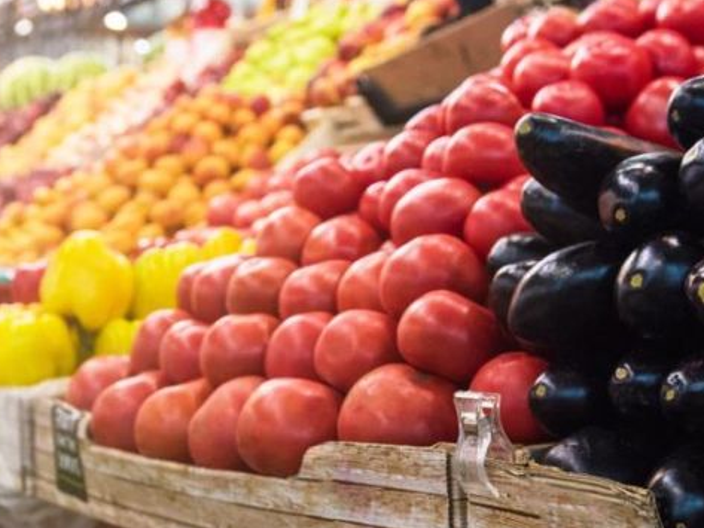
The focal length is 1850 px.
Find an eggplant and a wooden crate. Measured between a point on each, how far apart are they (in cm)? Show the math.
Eggplant: at (573, 155), depth ≈ 128.5 cm
Wooden crate: at (279, 516), depth ≈ 142.8 cm
Difference across the image ≈ 34.1 cm
Depth difference = 142.8 − 128.5 = 14.3 cm
Distance = √(difference across the image² + depth difference²) = √(34.1² + 14.3²) = 37.0 cm
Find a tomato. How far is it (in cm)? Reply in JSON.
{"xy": [399, 408], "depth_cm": 138.4}
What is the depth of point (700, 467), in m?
1.189
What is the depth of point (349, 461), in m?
1.362
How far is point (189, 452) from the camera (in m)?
1.570
